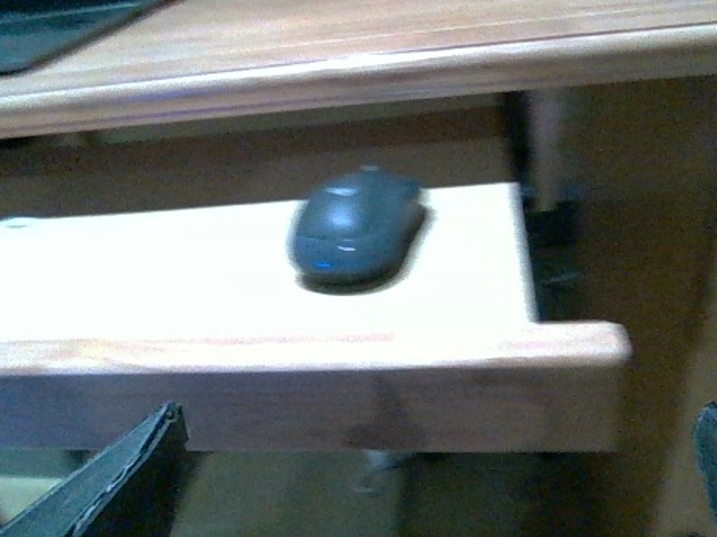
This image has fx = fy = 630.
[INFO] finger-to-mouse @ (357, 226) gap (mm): 198
